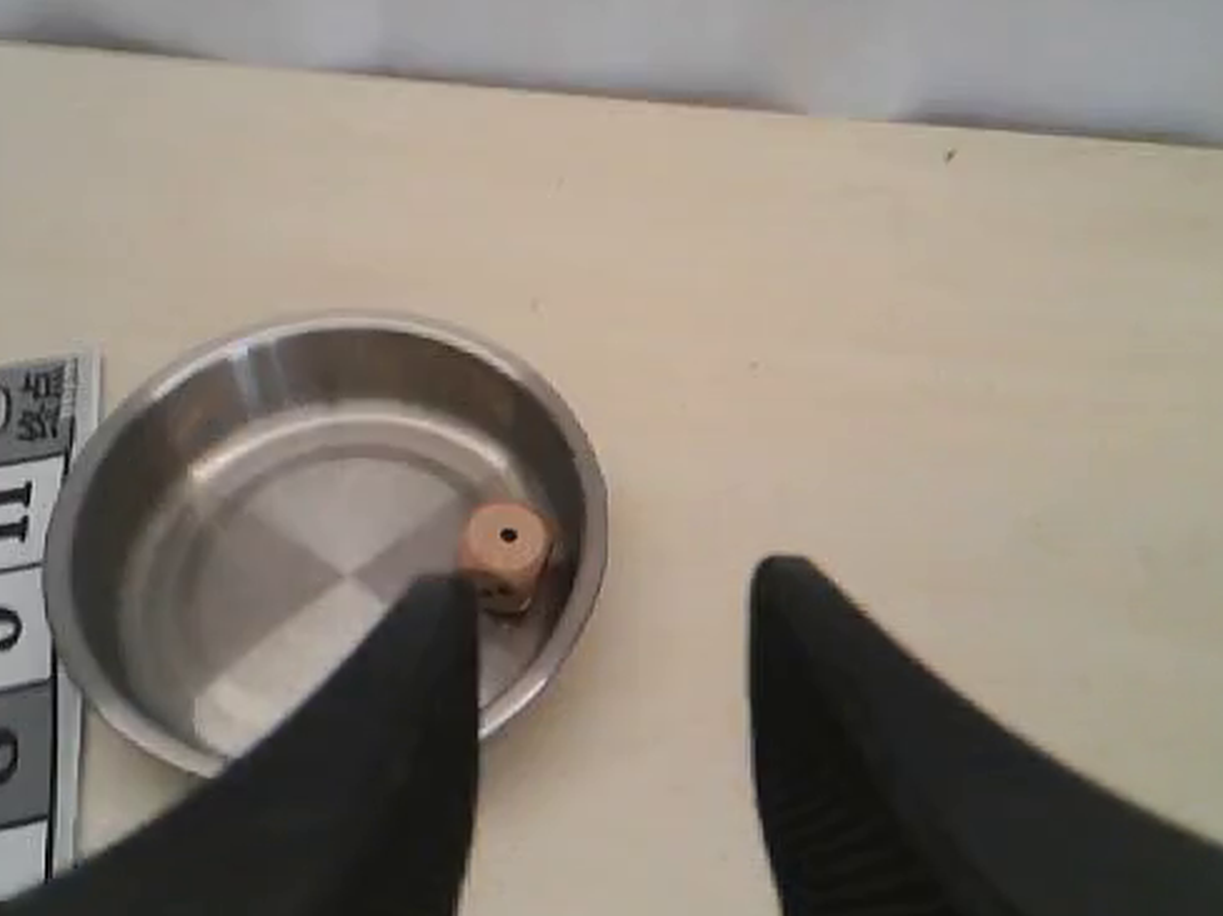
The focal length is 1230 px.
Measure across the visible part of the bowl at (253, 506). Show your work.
Actual size ≈ 17.9 cm
Opposite edges: (46, 575), (603, 496)
Apparent size = sqrt((603 - 46)^2 + (575 - 496)^2) = 563 px
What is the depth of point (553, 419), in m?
0.436
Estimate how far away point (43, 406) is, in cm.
48.7
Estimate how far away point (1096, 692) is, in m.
0.425
